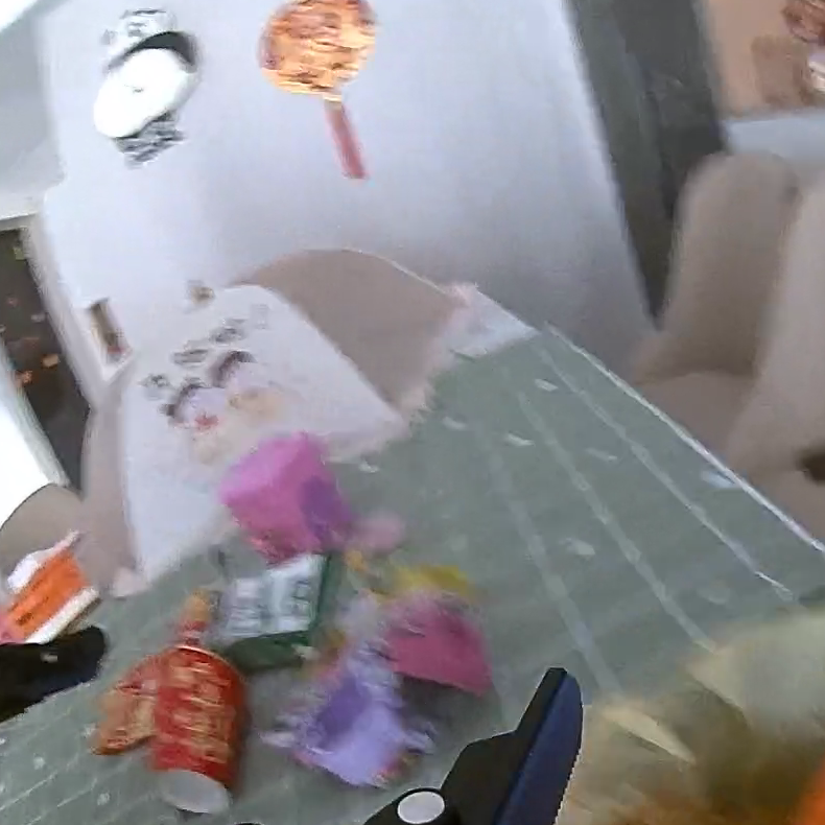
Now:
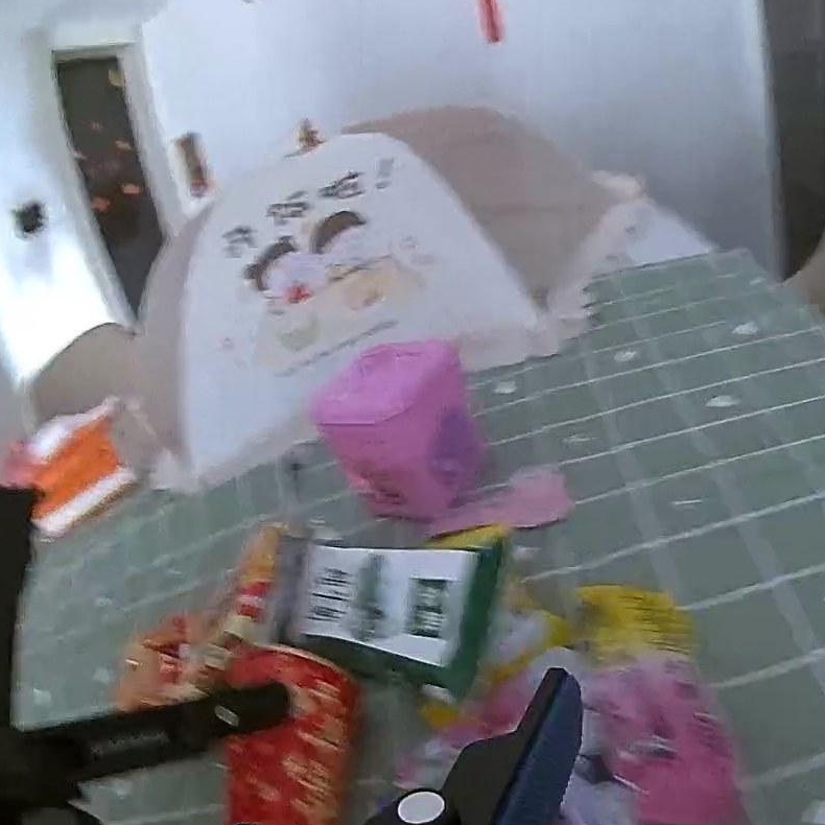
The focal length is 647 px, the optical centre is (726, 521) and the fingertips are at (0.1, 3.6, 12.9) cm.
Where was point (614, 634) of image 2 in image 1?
[409, 587]
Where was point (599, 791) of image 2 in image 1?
[373, 663]
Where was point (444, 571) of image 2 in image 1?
[309, 573]
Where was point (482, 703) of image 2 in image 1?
[332, 653]
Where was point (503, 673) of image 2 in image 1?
[346, 633]
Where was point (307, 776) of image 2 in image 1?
[188, 722]
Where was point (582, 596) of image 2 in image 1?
[398, 573]
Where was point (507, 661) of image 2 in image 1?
[349, 625]
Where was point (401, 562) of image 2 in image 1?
[280, 575]
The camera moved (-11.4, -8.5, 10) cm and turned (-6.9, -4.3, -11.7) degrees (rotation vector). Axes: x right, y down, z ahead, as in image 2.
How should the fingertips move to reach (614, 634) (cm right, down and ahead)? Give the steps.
In image 1: (409, 587)
Lens distortion: large, but it mostly cancels out here
With the camera's turn undone = (409, 587) rotated by (6.9, 4.3, 11.7) degrees = (468, 450)
Disparity in y = 450 - 634 = -184 px
Pixels from centre = 450 - 521 = -71 px
Depth = (focal length * move down - pixels from centre * move ahead) / disparity = (647 * (-8.5) - (-71) * 10) / (-184) = (-5499.5 - (-710)) / (-184) = -4789.5 / (-184) = 26.0 cm
Right of the camera = (x - centre x) * depth / focal length = (614 - 726) * 26.0 / 647 = -4.5 cm
Down from the camera = (y - centre y) * depth / focal length = (634 - 521) * 26.0 / 647 = 4.5 cm
Offset = (right, down, depth) - fingertips = (-4.5, 4.5, 26.0) - (0.1, 3.6, 12.9) = (-4.6, 0.9, 13.1) cm
Between the fingers? no
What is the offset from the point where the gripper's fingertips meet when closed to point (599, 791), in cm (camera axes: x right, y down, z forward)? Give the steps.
In image 1: (373, 663)
Lens distortion: large, but it mostly cancels out here
With the camera's turn undone = (373, 663) rotated by (6.9, 4.3, 11.7) degrees = (425, 514)
Disparity in y = 514 - 791 = -277 px
Pixels from centre = 514 - 521 = -7 px
Depth = (focal length * move down - pixels from centre * move ahead) / disparity = (647 * (-8.5) - (-7) * 10) / (-277) = (-5499.5 - (-70)) / (-277) = -5429.5 / (-277) = 19.6 cm
Right of the camera ~ -4.2 cm
Down from the camera ~ 8.8 cm
Offset = (right, down, depth) - fingertips = (-4.2, 8.8, 19.6) - (0.1, 3.6, 12.9) = (-4.3, 5.2, 6.7) cm
Between the fingers? no
